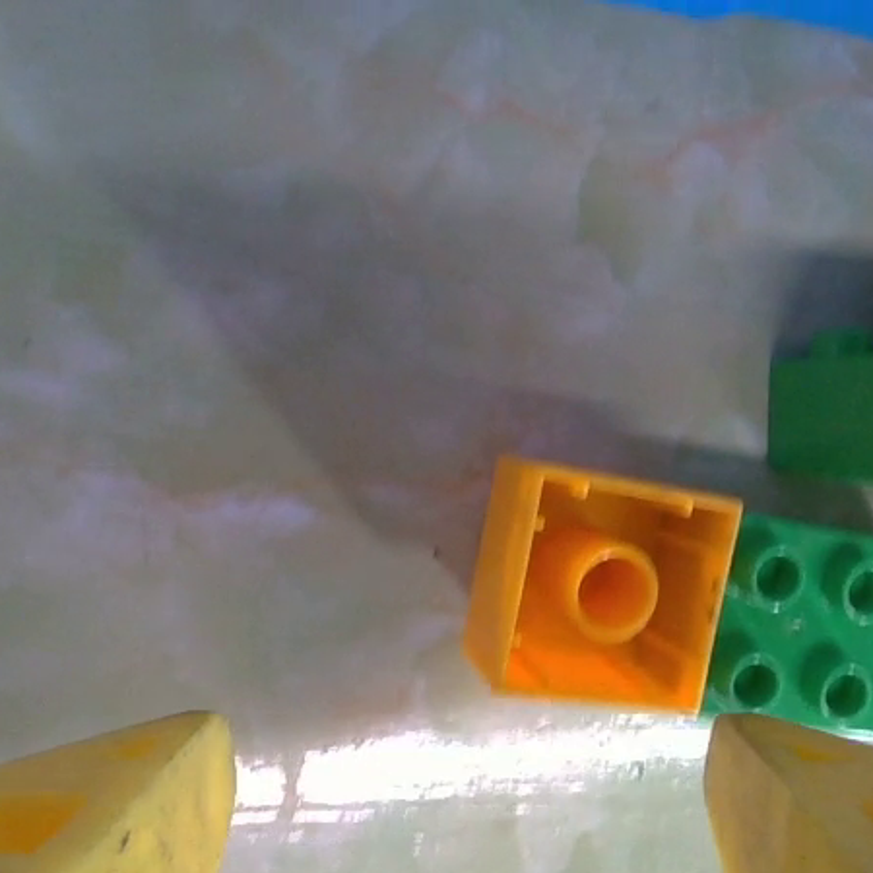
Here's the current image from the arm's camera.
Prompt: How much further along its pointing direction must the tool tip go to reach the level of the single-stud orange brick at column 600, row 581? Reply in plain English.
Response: The forward distance from the fingertips along the approach axis to the single-stud orange brick at column 600, row 581 is 0.9 inches.

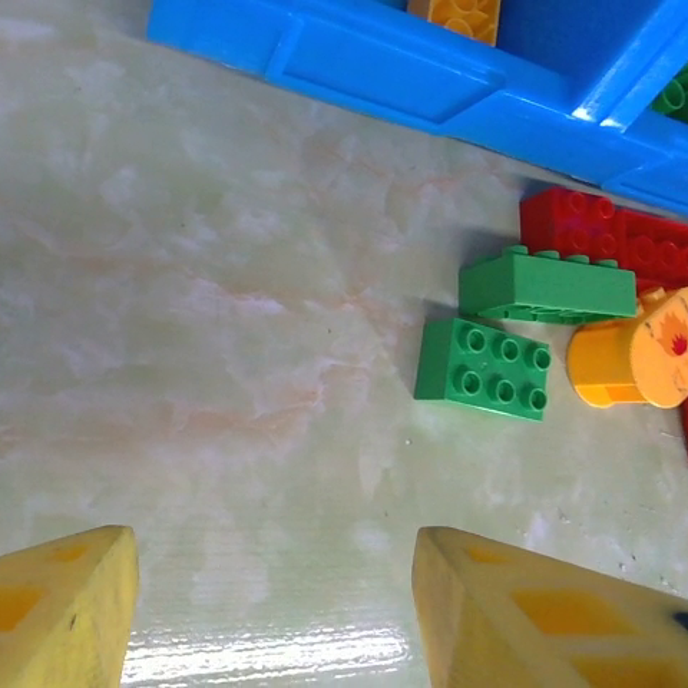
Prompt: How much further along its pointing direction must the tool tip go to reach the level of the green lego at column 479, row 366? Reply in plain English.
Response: The forward distance from the fingertips along the approach axis to the green lego at column 479, row 366 is 4.5 inches.

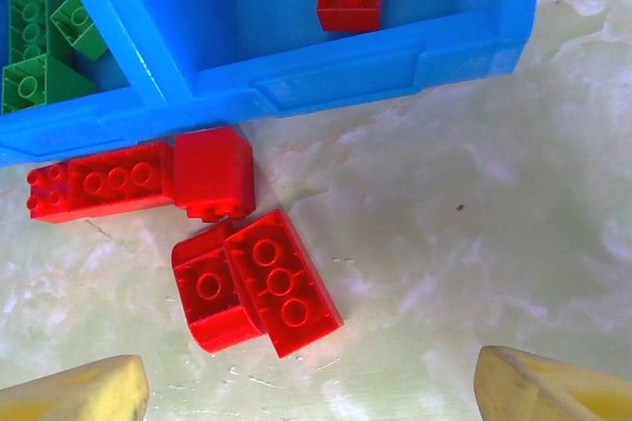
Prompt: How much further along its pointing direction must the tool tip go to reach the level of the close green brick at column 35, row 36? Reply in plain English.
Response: The forward distance from the fingertips along the approach axis to the close green brick at column 35, row 36 is 8.2 inches.

